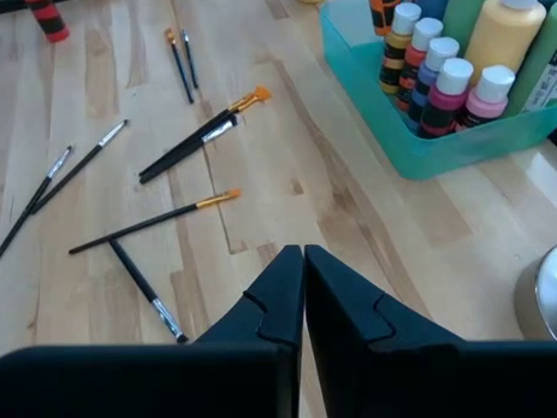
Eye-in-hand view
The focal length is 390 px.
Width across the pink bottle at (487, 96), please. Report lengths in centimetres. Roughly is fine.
It's about 3 cm across.
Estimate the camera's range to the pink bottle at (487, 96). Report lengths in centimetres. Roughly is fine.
Approximately 33 cm.
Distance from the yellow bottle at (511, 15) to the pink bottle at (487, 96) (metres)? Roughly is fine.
0.07 m or so.
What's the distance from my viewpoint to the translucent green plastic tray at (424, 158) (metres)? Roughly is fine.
Depth: 0.36 m.
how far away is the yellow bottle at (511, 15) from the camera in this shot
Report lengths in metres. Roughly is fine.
About 0.32 m from the camera.
